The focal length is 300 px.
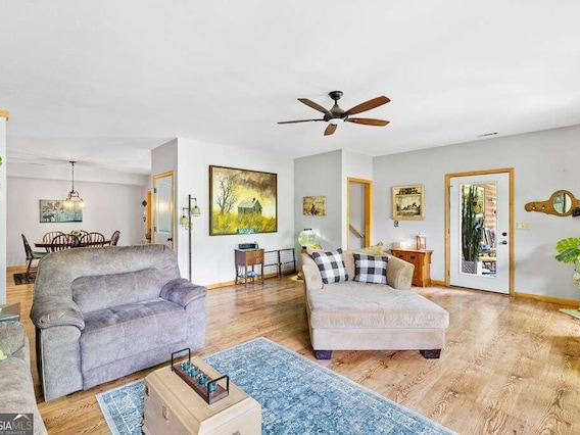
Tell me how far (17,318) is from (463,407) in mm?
3228

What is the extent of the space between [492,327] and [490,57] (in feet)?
9.54

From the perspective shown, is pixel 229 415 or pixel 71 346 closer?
pixel 229 415

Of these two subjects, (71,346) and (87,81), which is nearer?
(71,346)

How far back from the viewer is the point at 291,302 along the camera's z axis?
4.52 metres

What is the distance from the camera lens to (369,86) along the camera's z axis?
9.85 ft

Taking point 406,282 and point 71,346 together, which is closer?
point 71,346

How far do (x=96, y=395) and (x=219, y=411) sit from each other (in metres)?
1.46

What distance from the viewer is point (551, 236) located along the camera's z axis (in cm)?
449

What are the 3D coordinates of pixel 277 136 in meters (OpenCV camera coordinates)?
(-0.20, -1.32, 4.95)

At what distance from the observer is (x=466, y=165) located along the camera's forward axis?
5.32 meters

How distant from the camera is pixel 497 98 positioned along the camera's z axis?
3.30m

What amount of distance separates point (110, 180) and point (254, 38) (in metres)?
8.24

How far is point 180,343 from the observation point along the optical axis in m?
2.79

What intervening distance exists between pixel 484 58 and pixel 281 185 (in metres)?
4.59

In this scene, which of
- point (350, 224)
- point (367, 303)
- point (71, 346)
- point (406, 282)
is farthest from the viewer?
point (350, 224)

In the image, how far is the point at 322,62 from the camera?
2546 millimetres

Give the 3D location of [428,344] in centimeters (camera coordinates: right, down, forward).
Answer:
(125, 115, 273)

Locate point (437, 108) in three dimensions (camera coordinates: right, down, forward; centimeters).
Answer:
(177, -130, 361)

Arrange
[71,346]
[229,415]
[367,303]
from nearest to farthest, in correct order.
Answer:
[229,415] → [71,346] → [367,303]

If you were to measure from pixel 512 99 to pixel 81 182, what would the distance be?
392 inches

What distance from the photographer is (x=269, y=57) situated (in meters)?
2.48

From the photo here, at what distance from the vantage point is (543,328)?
348 centimetres
